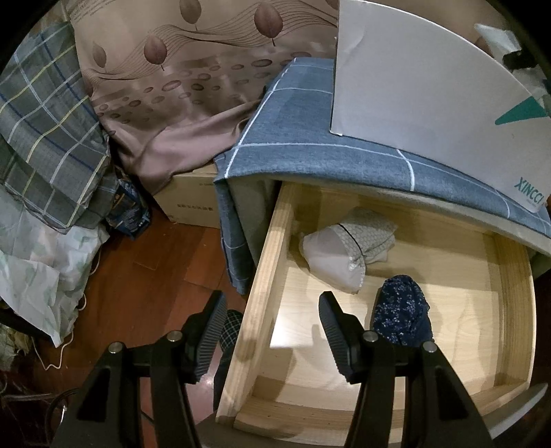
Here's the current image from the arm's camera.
Q1. How far does the point at (238,261) lie from the point of view of this shot?
1) 550 mm 2) 277 mm 3) 390 mm 4) 774 mm
A1. 2

Q2. What distance separates the point at (263,201) from the camera?
1) 116 mm 2) 194 mm
A2. 2

Q3. How far away does the point at (238,178) sit from the point where this was shot?
1) 40 mm 2) 136 mm 3) 74 mm 4) 252 mm
A3. 2

Q4. The point at (284,331) and the point at (209,325): which of them is farther from the lens?
1) the point at (284,331) 2) the point at (209,325)
A4. 1

Q5. Please tell me the depth of the point at (248,198) as seen from the camera.
1) 699 mm 2) 1388 mm 3) 177 mm 4) 352 mm
A5. 3

Q6. From the camera, how far is the point at (419,84)?
1) 87 mm 2) 55 mm
A6. 1

